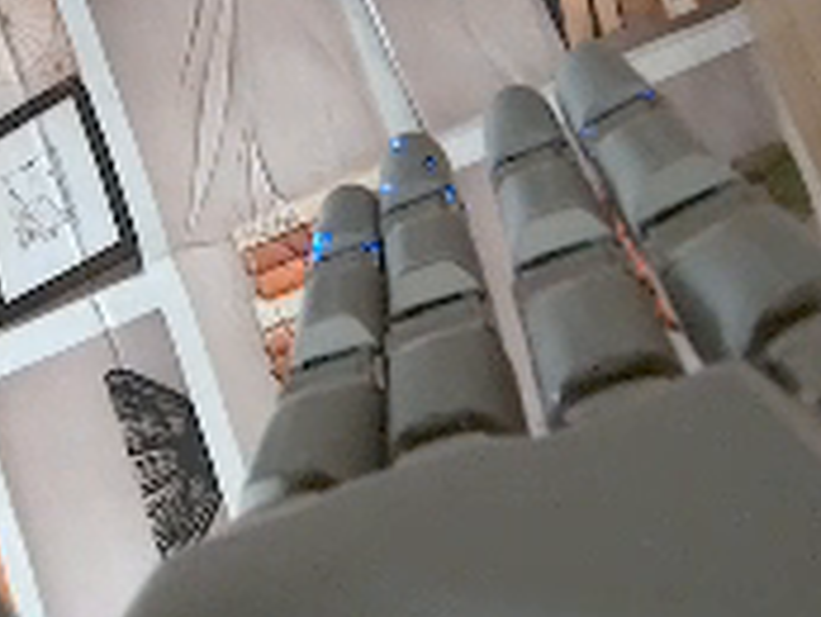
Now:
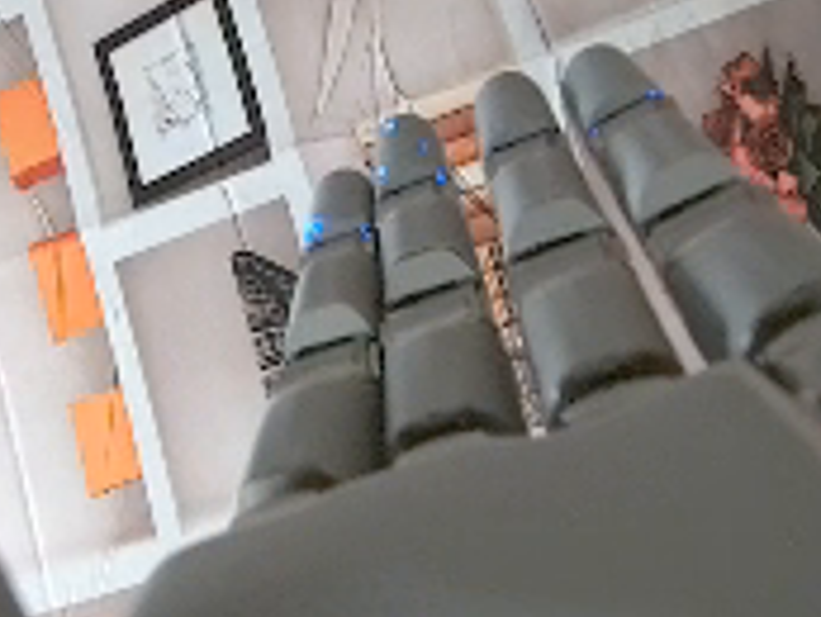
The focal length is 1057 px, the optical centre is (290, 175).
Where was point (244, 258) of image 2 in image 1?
[120, 377]
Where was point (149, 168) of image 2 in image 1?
[12, 284]
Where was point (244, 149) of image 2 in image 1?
[115, 260]
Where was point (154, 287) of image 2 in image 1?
[22, 413]
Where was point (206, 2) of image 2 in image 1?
[68, 103]
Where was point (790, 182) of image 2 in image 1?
hidden
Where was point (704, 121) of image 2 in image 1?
hidden
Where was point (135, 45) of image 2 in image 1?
out of view
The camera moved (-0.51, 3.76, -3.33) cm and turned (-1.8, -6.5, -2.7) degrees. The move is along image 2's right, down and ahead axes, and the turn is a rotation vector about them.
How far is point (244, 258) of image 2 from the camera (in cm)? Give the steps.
In image 1: (120, 377)
Lens distortion: small, but non-square pixels can throw off triangulation
Estimated depth ≈ 64.6 cm
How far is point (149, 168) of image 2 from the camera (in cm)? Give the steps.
In image 1: (12, 284)
Lens distortion: small, but non-square pixels can throw off triangulation
Estimated depth ≈ 66.8 cm
